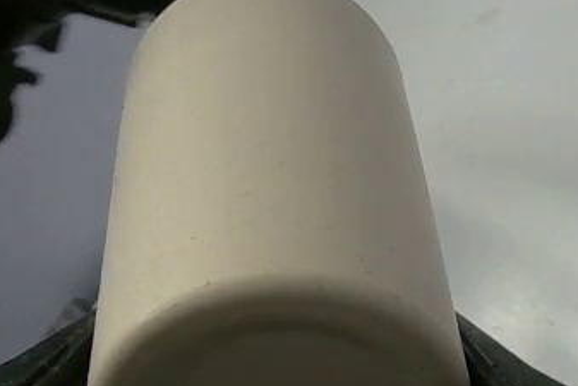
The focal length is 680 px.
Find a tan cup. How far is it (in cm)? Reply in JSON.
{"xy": [280, 379], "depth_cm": 10.1}
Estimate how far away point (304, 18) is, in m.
0.147
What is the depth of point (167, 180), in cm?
11.3
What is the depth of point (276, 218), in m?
0.102
